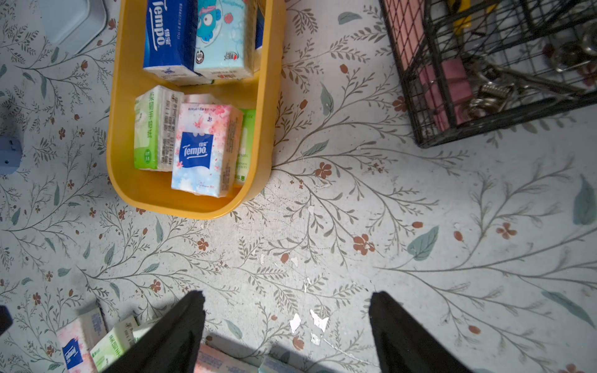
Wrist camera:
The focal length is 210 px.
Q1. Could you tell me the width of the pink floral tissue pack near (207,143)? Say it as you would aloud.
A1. two inches

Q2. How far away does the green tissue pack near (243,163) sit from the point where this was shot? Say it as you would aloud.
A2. eight inches

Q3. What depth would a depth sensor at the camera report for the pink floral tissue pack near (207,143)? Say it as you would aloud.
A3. seven inches

